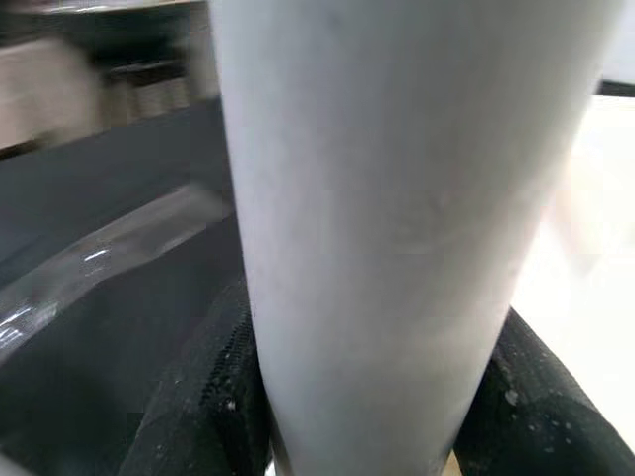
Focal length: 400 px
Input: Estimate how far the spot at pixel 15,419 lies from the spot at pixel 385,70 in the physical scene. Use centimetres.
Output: About 24.7 cm.
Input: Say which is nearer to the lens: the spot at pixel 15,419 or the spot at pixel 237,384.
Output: The spot at pixel 237,384.
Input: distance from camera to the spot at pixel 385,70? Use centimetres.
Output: About 4.2 cm.
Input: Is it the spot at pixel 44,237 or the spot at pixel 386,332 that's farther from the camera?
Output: The spot at pixel 44,237.
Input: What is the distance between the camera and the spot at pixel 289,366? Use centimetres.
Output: About 5.8 cm.
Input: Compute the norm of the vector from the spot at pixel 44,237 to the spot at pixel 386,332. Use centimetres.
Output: About 33.6 cm.
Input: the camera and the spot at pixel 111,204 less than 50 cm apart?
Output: Yes.
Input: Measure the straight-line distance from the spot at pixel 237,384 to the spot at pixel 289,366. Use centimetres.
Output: About 0.9 cm.
